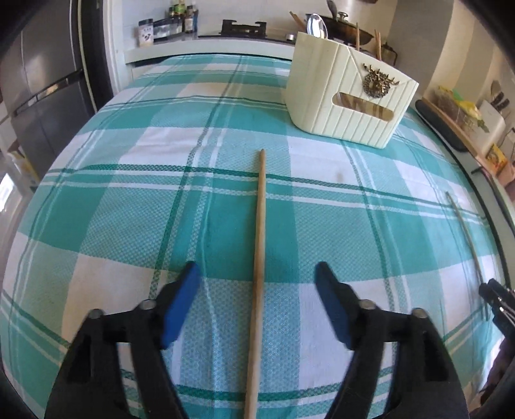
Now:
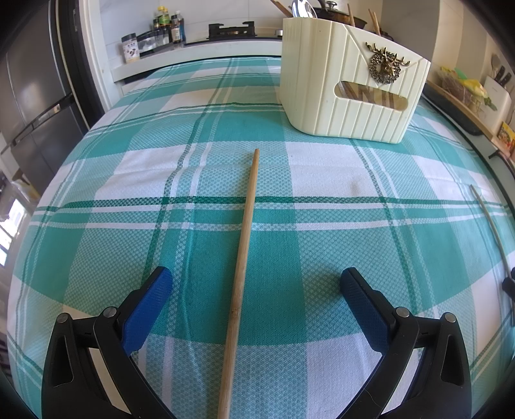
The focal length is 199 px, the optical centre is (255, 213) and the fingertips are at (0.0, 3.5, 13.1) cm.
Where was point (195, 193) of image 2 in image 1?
[213, 166]
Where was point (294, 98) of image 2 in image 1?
[298, 102]
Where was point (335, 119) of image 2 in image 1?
[329, 122]
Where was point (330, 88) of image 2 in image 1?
[329, 96]
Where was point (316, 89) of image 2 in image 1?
[318, 96]
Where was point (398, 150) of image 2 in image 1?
[381, 154]
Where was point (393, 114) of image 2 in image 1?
[379, 123]
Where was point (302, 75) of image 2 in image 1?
[308, 83]
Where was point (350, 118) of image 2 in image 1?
[342, 123]
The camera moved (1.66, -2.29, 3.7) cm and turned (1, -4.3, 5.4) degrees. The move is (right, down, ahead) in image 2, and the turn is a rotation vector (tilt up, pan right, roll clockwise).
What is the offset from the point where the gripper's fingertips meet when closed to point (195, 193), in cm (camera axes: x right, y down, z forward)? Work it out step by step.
Same point in image 1: (213, 166)
Lens distortion: small
Corrected for the turn = (213, 166) rotated by (-1, 4.3, -5.4) degrees = (225, 174)
Parallax in x = 225 - 195 = 30 px
Pixels from centre = 225 - 255 = -30 px
Depth = (focal length * move right - pixels from centre * move ahead) / parallax = (199 * 1.66 - (-30) * 3.7) / 30 = (330.34 - (-111)) / 30 = 441.34 / 30 = 14.7 cm
Right of the camera: about -4.6 cm
Down from the camera: about -1.5 cm
From the fingertips = (right, down, depth) - fingertips = (-4.6, -1.5, 14.7) - (0.0, 3.5, 13.1) = (-4.6, -5.0, 1.6) cm
Would the fingertips close on that exact spot? no
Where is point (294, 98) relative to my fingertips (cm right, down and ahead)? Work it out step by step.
Same point in image 1: (298, 102)
Lens distortion: too large to triangulate
Estimated depth: about 18.4 cm
Right of the camera: about 4.1 cm
Down from the camera: about -12.2 cm
From the fingertips = (right, down, depth) - fingertips = (4.1, -12.2, 18.4) - (0.0, 3.5, 13.1) = (4.1, -15.7, 5.3) cm
Would the fingertips close on that exact spot? no
